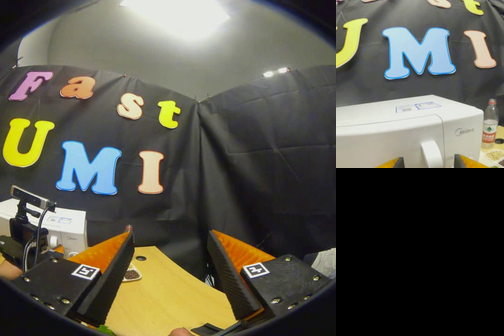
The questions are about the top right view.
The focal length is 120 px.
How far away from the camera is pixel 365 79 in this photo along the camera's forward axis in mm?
519

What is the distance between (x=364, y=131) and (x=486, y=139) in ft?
1.525

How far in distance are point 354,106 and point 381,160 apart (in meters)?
0.252

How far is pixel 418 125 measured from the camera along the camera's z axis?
0.158 metres

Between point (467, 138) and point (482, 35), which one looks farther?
point (482, 35)

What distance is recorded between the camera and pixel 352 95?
1.620 ft

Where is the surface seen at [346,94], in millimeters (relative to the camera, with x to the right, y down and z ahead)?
(-339, 39, 486)

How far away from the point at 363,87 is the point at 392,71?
0.517ft

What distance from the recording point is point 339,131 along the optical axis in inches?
5.43

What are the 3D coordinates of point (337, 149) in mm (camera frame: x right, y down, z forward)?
(-131, 106, 131)

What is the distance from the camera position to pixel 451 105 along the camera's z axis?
23.4cm

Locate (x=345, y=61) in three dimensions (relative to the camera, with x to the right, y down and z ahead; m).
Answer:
(-0.343, -0.131, 0.487)

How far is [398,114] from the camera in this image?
0.664 feet

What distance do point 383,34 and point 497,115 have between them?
0.679m

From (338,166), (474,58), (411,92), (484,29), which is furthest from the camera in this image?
(484,29)

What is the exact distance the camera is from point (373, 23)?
57.2 cm

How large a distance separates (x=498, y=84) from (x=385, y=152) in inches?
30.65

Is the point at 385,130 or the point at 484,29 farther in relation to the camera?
the point at 484,29

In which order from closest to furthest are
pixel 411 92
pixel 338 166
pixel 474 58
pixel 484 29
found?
pixel 338 166, pixel 411 92, pixel 474 58, pixel 484 29

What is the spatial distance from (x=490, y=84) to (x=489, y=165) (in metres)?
0.536

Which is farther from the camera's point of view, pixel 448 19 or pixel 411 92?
pixel 448 19

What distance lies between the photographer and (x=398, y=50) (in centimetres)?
57.3

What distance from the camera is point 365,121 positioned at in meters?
0.174
